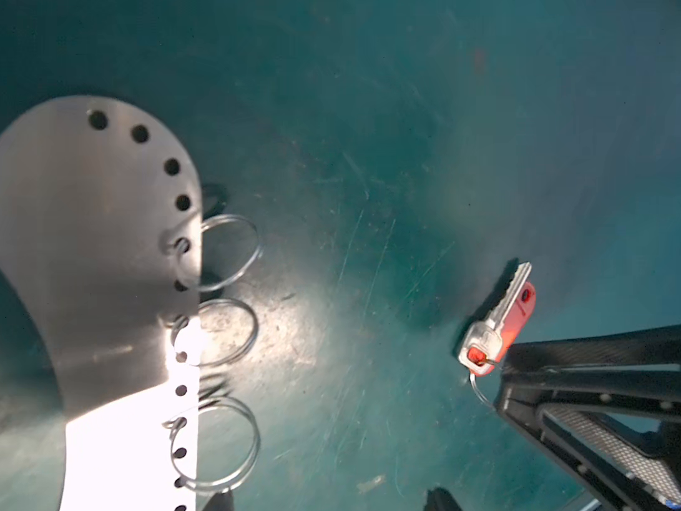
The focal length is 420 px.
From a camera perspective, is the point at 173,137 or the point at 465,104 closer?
the point at 173,137

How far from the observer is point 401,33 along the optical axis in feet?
0.422

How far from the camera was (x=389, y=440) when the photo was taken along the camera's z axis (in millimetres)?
178

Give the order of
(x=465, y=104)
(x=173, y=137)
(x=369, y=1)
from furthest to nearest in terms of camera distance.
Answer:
(x=465, y=104) → (x=369, y=1) → (x=173, y=137)

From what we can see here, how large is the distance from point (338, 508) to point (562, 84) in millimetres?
187

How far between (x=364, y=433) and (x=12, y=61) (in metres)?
0.153

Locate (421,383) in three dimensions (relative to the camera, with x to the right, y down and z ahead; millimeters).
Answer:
(34, 52, 180)

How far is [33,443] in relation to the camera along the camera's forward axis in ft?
0.327

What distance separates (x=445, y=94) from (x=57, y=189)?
0.384 feet

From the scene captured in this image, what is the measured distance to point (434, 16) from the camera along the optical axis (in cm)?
13.4

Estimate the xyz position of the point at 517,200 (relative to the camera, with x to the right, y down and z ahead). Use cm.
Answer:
(7.5, -2.1, 18.2)

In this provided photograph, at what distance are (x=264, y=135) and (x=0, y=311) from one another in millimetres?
72

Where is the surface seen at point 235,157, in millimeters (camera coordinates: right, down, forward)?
(-28, -23, 110)

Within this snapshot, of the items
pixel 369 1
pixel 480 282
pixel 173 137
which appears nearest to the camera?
pixel 173 137

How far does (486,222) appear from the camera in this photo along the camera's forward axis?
0.573 ft

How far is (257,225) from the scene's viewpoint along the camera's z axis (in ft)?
0.390

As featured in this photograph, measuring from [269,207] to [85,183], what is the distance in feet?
0.149

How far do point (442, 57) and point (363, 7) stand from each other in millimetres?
34

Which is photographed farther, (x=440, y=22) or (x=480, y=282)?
(x=480, y=282)

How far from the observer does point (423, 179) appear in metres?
0.149

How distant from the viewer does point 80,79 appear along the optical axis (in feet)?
0.288

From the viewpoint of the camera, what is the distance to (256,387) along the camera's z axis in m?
0.133

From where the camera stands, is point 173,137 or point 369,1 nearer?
point 173,137
